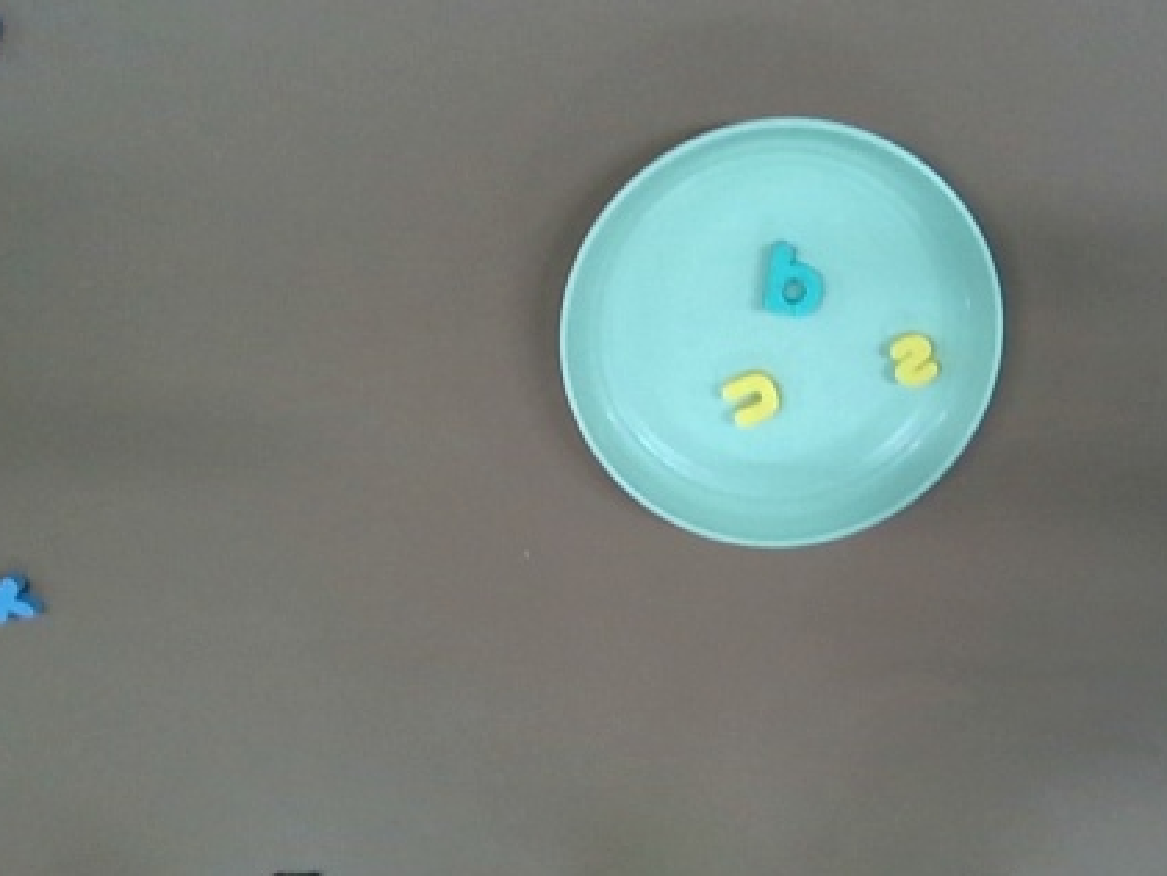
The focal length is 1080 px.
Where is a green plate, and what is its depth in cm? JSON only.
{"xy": [663, 442], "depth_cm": 51.7}
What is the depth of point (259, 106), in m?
0.454
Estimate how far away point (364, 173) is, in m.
0.467
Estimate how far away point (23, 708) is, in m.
0.592
